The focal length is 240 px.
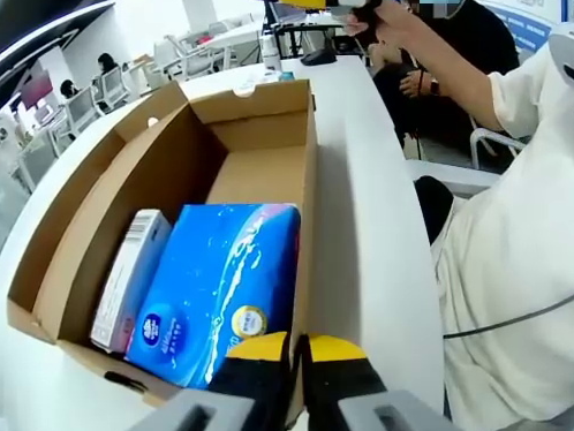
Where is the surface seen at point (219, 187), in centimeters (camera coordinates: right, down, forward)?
(-8.1, -3.5, 28.4)

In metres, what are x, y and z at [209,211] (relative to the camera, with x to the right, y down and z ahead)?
(-0.060, -0.004, 0.181)

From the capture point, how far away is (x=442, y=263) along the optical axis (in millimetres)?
256

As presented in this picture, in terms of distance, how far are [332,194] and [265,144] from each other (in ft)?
0.395

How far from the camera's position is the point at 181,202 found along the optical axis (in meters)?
0.256

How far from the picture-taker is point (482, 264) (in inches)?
7.65

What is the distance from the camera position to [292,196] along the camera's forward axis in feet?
0.837

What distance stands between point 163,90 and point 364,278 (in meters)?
0.324

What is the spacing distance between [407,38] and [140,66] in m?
4.631

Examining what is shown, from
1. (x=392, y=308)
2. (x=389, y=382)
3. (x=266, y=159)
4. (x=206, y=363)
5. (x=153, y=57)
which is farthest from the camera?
(x=153, y=57)

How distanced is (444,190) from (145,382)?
0.418 metres

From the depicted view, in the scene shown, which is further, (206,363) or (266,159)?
(266,159)

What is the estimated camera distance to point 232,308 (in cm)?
12.9

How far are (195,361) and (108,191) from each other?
17.7 centimetres

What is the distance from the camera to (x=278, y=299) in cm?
13.7

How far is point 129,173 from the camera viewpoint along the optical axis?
0.595 feet

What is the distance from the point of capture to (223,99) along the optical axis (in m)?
0.261

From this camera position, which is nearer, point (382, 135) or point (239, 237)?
point (239, 237)

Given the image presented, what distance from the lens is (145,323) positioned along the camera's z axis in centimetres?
12.8

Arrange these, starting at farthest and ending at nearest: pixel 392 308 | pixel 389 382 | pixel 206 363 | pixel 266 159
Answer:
pixel 266 159
pixel 392 308
pixel 389 382
pixel 206 363

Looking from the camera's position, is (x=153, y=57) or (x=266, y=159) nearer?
(x=266, y=159)

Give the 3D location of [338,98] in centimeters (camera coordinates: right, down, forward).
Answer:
(9.2, -21.3, 39.8)

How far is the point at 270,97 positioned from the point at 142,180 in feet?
0.544
